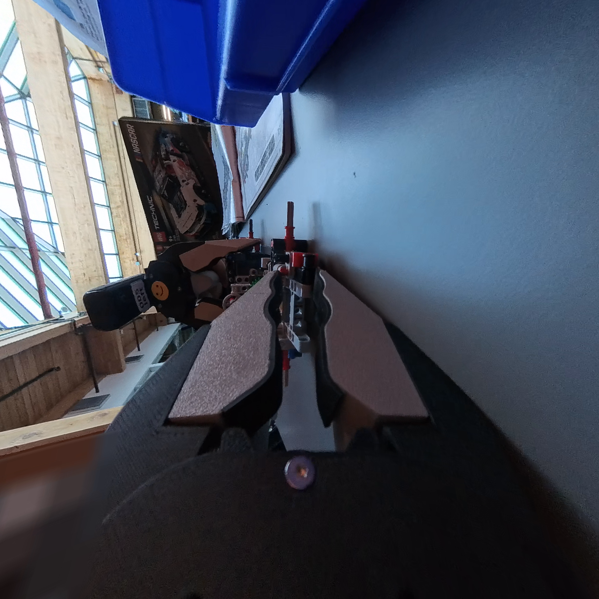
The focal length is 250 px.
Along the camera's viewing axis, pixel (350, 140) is one hundred nine millimetres out.
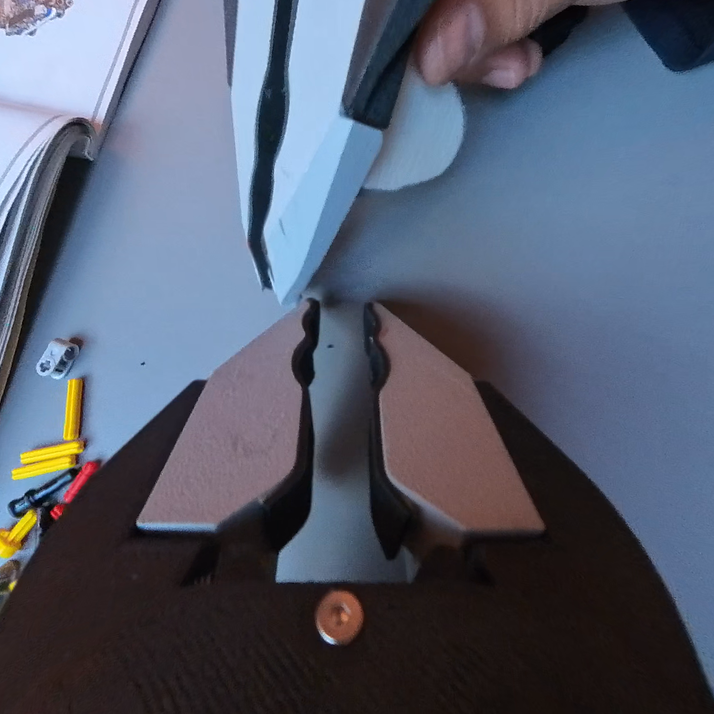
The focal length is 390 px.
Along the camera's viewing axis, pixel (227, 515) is sixty-six millimetres out.
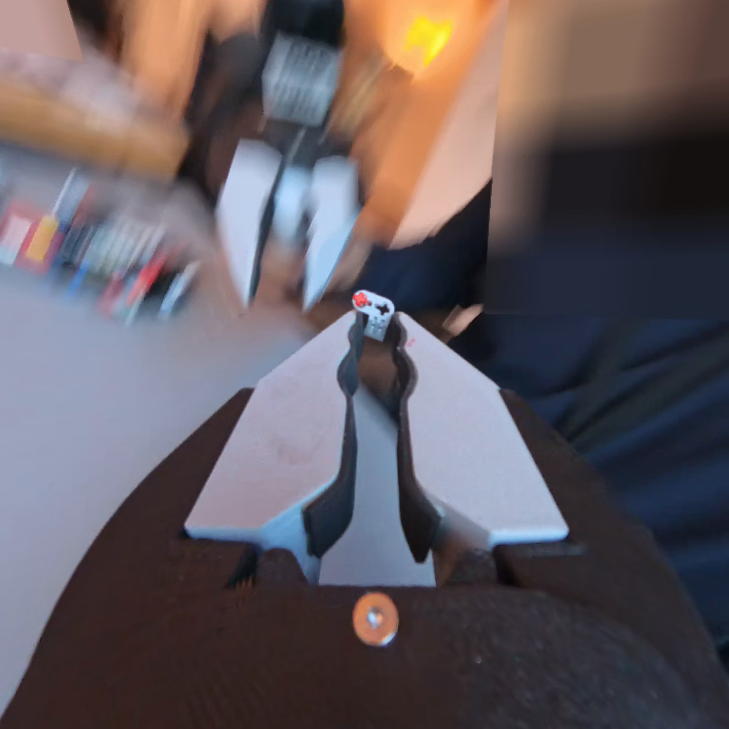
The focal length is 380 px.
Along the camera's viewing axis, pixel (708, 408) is two hundred thirty-six millimetres out.
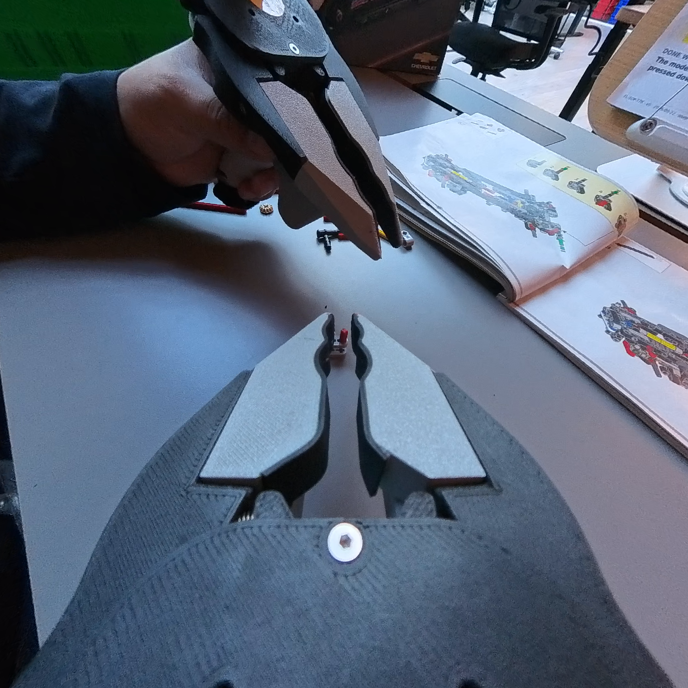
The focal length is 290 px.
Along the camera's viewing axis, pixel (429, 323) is two hundred twenty-one millimetres out.
